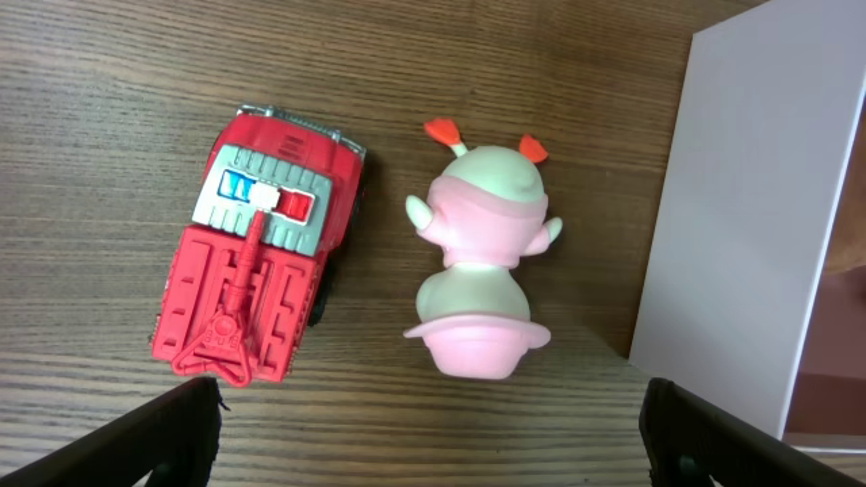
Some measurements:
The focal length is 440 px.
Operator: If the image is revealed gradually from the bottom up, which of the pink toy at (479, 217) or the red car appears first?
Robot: The red car
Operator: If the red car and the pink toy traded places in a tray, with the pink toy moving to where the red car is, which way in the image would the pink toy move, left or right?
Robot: Left
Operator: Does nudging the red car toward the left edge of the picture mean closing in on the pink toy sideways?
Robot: No
